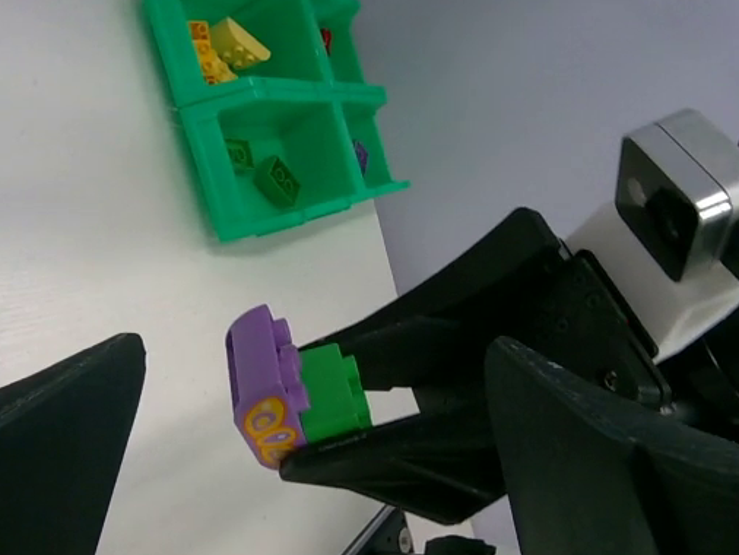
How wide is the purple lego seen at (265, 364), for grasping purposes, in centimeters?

2

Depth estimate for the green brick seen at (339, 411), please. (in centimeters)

19

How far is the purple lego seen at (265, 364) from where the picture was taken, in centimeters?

17

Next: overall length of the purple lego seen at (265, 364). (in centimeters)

5

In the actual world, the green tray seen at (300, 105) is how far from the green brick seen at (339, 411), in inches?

17

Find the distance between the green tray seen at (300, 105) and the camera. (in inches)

22

